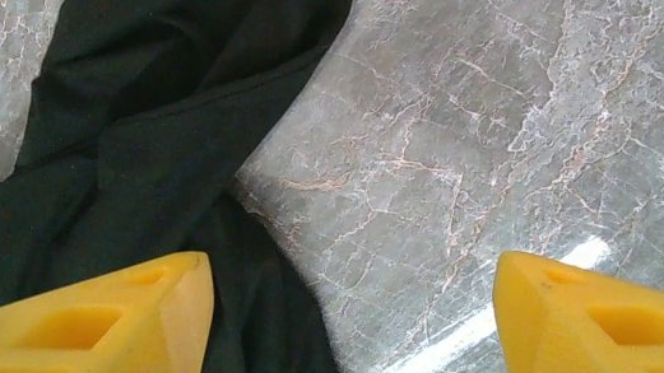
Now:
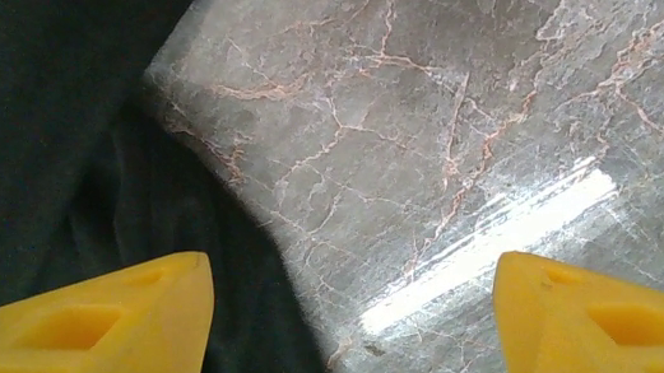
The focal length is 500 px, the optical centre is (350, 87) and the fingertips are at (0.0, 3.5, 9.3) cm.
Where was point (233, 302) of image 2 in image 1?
[287, 343]
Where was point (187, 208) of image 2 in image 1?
[264, 269]
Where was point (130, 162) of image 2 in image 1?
[228, 234]
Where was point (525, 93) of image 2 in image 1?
[502, 187]
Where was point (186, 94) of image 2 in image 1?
[259, 186]
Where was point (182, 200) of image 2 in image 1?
[262, 262]
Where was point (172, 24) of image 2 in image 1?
[257, 142]
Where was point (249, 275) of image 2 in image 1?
[298, 323]
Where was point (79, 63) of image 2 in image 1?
[196, 166]
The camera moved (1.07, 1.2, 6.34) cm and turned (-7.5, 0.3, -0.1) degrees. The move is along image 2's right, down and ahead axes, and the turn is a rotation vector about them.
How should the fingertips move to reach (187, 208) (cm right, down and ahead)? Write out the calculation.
Same point in image 1: (264, 269)
Lens distortion: small
Corrected for the turn = (264, 269) rotated by (7.5, -0.3, 0.1) degrees = (264, 198)
Disparity in x = 264 - 187 = 77 px
Pixels from centre = 264 - 350 = -86 px
Depth = (focal length * move right - pixels from centre * move ahead) / disparity = (500 * 1.07 - (-86) * 6.34) / 77 = (535 - (-545.24)) / 77 = 1080.24 / 77 = 14.0 cm
Right of the camera = (x - centre x) * depth / focal length = (187 - 350) * 14.0 / 500 = -4.6 cm
Down from the camera = (y - centre y) * depth / focal length = (208 - 87) * 14.0 / 500 = 3.4 cm
Offset = (right, down, depth) - fingertips = (-4.6, 3.4, 14.0) - (0.0, 3.5, 9.3) = (-4.6, -0.1, 4.7) cm
Would closing now pinch that exact spot? no
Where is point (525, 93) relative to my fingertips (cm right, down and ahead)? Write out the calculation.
Same point in image 1: (502, 187)
Lens distortion: small
Corrected for the turn = (502, 187) rotated by (7.5, -0.3, 0.1) degrees = (496, 120)
Disparity in x = 496 - 525 = -29 px
Pixels from centre = 496 - 350 = 146 px
Depth = (focal length * move right - pixels from centre * move ahead) / disparity = (500 * 1.07 - 146 * 6.34) / (-29) = (535 - 925.64) / (-29) = -390.64 / (-29) = 13.5 cm
Right of the camera = (x - centre x) * depth / focal length = (525 - 350) * 13.5 / 500 = 4.7 cm
Down from the camera = (y - centre y) * depth / focal length = (93 - 87) * 13.5 / 500 = 0.2 cm
Offset = (right, down, depth) - fingertips = (4.7, 0.2, 13.5) - (0.0, 3.5, 9.3) = (4.7, -3.3, 4.2) cm
Would closing now pinch that exact spot? no
